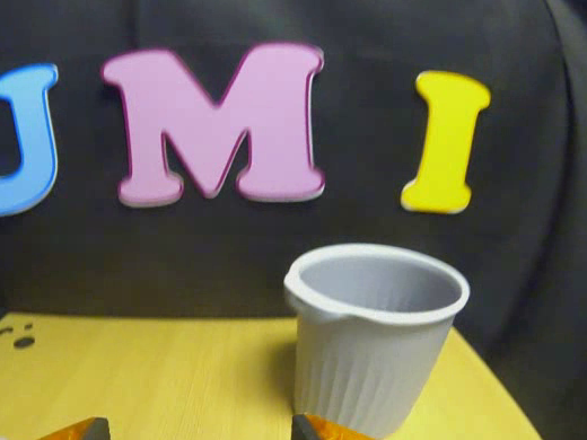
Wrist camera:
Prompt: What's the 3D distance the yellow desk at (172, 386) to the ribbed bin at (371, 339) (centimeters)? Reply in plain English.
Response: Straight line: 36.7 cm.

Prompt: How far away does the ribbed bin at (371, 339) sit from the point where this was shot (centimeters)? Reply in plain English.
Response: Approximately 35.2 cm.

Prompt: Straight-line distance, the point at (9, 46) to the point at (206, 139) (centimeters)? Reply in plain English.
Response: Around 44.8 cm, point to point.

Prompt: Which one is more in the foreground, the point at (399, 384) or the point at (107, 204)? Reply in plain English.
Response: the point at (399, 384)

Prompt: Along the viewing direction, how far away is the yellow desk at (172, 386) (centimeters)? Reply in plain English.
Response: Looks like 51.3 cm.

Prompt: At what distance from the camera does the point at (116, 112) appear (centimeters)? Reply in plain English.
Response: It's roughly 55.5 cm from the lens.

